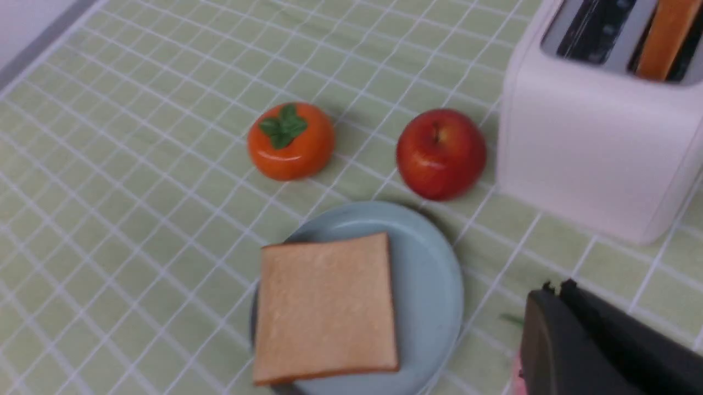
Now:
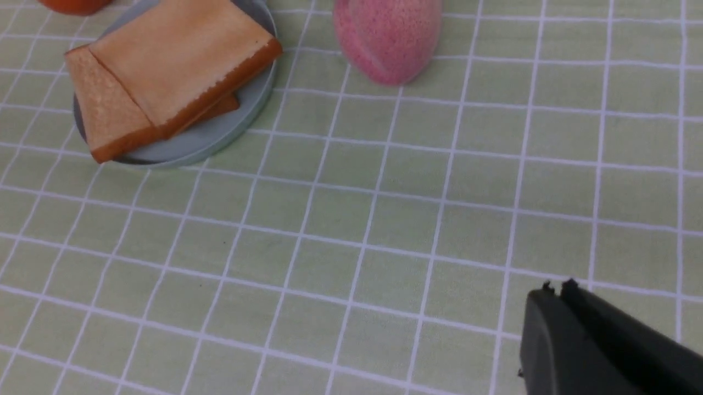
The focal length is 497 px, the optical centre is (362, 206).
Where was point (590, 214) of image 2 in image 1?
out of view
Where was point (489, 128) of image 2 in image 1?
out of view
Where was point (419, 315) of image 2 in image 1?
out of view
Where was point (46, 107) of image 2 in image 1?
[230, 272]
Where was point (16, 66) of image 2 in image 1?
[216, 211]
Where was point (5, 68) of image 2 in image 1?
[207, 208]
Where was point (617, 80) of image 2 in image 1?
out of view
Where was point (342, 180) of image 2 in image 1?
out of view
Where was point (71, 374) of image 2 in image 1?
out of view
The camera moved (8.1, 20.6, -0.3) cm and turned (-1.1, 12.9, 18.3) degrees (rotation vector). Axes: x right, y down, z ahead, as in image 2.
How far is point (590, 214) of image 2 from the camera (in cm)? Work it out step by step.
Same point in image 1: out of view, so can't triangulate
Depth ≈ 31.6 cm
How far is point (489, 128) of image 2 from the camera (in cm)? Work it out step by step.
Same point in image 1: out of view, so can't triangulate
Depth ≈ 35.6 cm
